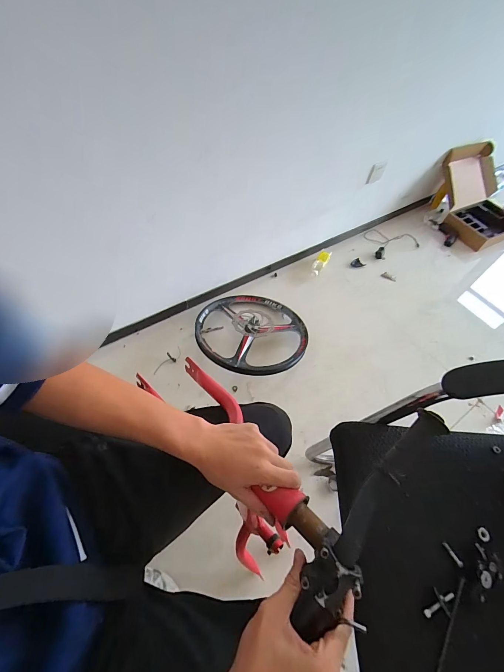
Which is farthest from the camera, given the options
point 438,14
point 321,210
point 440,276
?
point 440,276

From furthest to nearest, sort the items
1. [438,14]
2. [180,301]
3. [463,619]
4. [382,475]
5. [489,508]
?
1. [180,301]
2. [438,14]
3. [489,508]
4. [463,619]
5. [382,475]

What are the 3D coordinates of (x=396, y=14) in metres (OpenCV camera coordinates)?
(0.300, -0.668, 0.615)

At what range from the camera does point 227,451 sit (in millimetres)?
368

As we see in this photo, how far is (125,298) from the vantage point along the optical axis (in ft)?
3.099

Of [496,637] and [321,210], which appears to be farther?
[321,210]

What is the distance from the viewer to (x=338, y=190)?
1.262 meters

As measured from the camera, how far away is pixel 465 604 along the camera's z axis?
41.5 cm

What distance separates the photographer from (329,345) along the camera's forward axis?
1155mm

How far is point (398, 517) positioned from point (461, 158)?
1898 mm

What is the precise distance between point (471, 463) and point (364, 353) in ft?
2.130

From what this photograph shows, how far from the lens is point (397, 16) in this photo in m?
0.625

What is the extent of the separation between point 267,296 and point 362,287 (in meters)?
0.465

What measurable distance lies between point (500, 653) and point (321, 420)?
24.71 inches

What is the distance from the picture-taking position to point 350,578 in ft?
0.885

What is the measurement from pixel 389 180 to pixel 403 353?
0.863 meters

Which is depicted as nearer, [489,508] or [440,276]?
[489,508]

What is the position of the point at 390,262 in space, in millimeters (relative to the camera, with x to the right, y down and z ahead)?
(693, -365, 1481)

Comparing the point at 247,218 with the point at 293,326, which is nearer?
the point at 247,218

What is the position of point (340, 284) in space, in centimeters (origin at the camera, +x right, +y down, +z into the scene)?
(40.0, -23.2, 134.2)

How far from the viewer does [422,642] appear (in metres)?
0.373

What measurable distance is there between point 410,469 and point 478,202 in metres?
1.930

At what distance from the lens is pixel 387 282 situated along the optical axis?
1.416m
